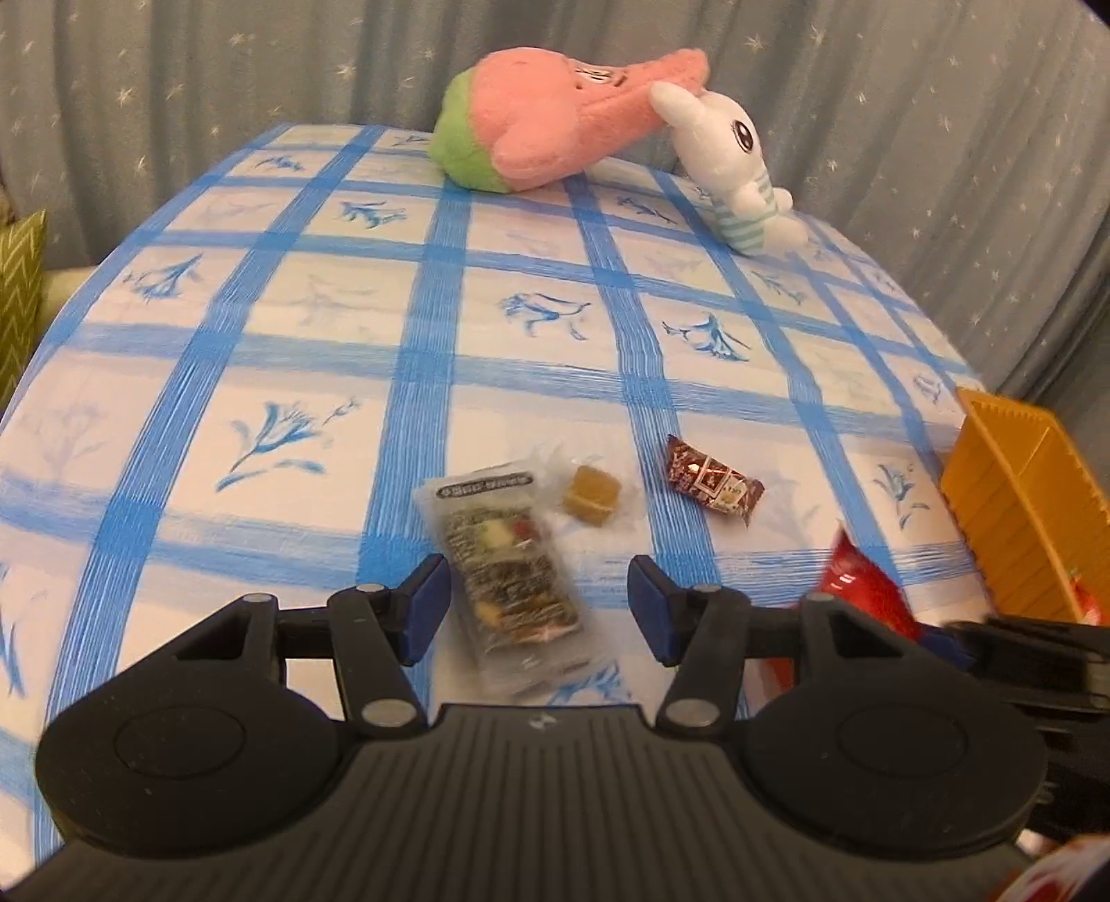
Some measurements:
(1) What's nearer the camera in this picture, the small caramel at (x=591, y=492) or the white rabbit plush at (x=714, y=136)? Tell me briefly.
Solution: I'd say the small caramel.
(2) I need the width of the small caramel at (x=591, y=492). Tell me briefly.
Solution: I'd say 2.0 centimetres.
